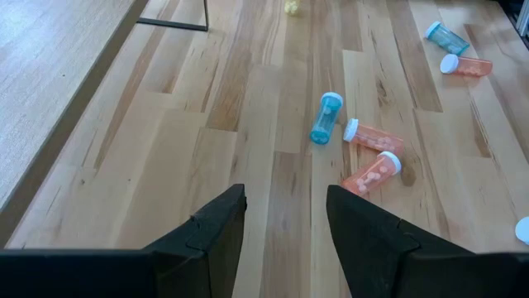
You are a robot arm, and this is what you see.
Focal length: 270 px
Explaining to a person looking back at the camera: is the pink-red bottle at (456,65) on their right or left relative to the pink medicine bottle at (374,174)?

Left.

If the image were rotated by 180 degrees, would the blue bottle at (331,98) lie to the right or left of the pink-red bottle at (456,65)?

Right.

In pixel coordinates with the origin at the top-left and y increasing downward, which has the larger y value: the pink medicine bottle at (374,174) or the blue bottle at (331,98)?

The pink medicine bottle.

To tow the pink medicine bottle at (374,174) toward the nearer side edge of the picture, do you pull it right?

Yes.

